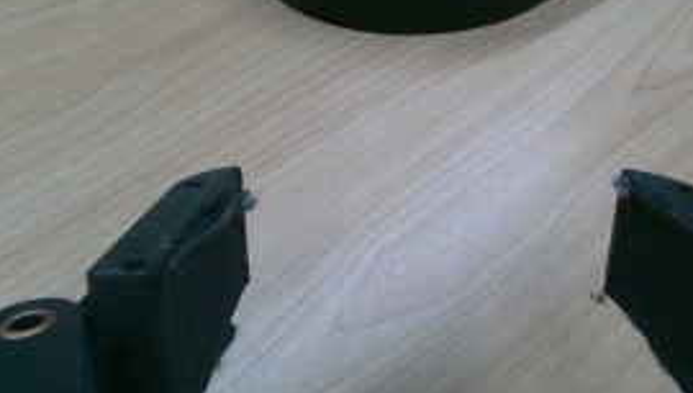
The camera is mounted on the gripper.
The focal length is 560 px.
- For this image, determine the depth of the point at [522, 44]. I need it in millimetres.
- 202 millimetres
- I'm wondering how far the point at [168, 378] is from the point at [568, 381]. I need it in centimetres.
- 9.6 centimetres
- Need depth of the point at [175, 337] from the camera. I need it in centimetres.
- 7.5 centimetres
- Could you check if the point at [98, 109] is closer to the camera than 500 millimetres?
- yes
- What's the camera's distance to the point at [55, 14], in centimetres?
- 23.5 centimetres
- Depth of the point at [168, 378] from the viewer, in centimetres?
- 7.4 centimetres
